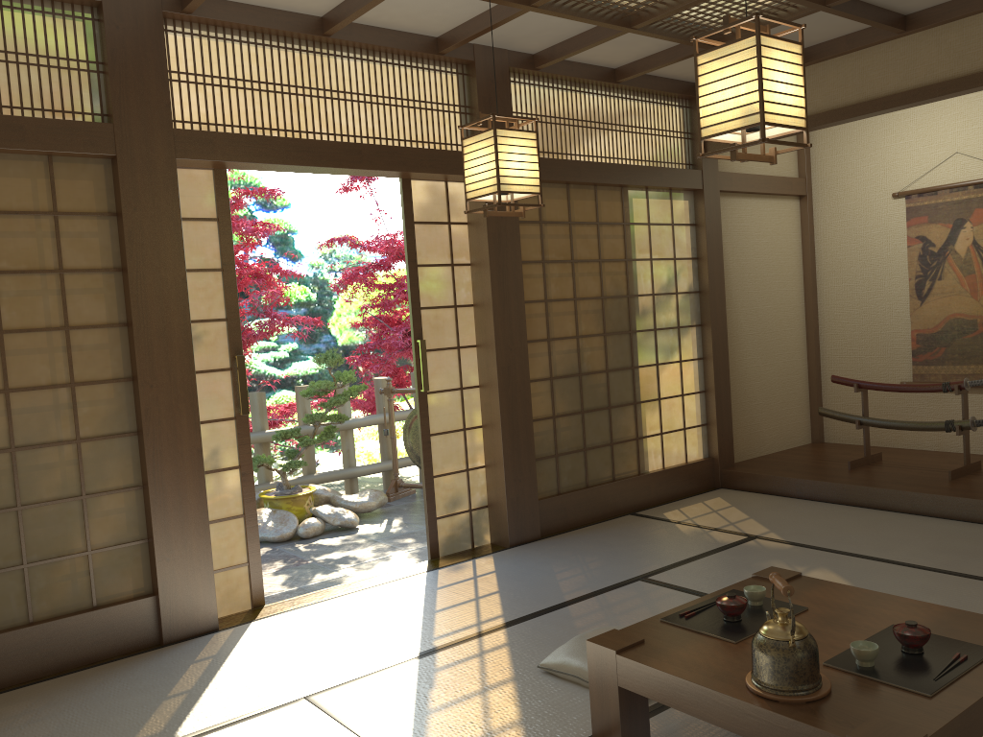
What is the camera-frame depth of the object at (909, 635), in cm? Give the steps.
Edge pixels: (893, 632), (931, 632)
Actual span across the view ≈ 10.9 cm
Span in pixels = 931 - 893 = 38 px
Focal length ≈ 850 px
Depth = focal length · actual span / span in pixels = 850 · 10.9 / 38 = 243.8 cm
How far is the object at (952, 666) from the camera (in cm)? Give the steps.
Edge pixels: (933, 678), (968, 654)
Actual span across the view ≈ 11.3 cm
Span in pixels = √((968 - 933)² + (678 - 654)²) = 42 px
Depth = focal length · actual span / span in pixels = 850 · 11.3 / 42 = 228.7 cm
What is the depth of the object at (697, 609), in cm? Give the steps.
Edge pixels: (679, 616), (716, 603)
Actual span across the view ≈ 13.1 cm
Span in pixels = √((716 - 679)² + (616 - 603)²) = 39 px
Depth = focal length · actual span / span in pixels = 850 · 13.1 / 39 = 285.5 cm
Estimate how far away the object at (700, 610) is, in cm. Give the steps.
Edge pixels: (684, 618), (716, 601)
Actual span across the view ≈ 12.1 cm
Span in pixels = √((716 - 684)² + (618 - 601)²) = 36 px
Depth = focal length · actual span / span in pixels = 850 · 12.1 / 36 = 285.7 cm
